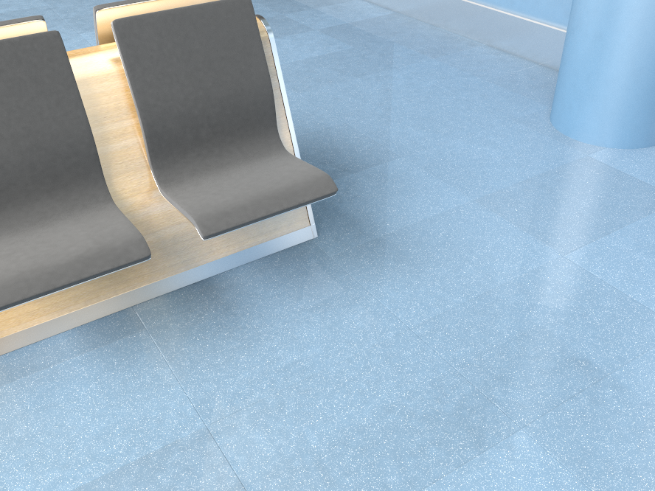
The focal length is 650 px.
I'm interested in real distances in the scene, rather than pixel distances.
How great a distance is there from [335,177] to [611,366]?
1474 mm

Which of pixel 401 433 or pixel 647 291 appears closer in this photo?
pixel 401 433

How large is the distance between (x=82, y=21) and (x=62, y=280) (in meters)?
4.04

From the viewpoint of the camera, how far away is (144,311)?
2266 millimetres

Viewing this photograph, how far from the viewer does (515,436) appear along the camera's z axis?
181 cm

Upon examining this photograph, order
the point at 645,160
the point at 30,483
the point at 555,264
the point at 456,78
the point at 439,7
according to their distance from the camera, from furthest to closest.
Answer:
1. the point at 439,7
2. the point at 456,78
3. the point at 645,160
4. the point at 555,264
5. the point at 30,483

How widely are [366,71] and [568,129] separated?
1.37m

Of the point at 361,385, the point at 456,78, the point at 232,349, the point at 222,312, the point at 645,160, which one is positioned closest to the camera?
the point at 361,385

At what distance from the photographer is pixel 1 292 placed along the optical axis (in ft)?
5.66

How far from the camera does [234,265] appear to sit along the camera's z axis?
8.08 feet

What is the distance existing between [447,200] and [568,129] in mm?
929

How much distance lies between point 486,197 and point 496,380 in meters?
1.09

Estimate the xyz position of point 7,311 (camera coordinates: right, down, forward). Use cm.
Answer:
(-103, 21, 209)

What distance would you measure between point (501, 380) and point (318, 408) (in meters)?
0.56

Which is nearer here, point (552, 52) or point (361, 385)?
point (361, 385)

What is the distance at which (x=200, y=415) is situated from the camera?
1885mm

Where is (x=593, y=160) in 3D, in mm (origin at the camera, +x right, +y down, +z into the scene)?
(1259, -403, 3121)

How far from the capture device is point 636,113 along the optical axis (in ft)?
10.2

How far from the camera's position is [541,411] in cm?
188

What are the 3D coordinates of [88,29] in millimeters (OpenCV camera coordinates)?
(-1824, -1649, 4977)

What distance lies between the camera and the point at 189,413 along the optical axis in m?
1.89

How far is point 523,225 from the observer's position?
2.67 m

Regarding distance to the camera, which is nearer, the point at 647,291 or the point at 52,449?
the point at 52,449
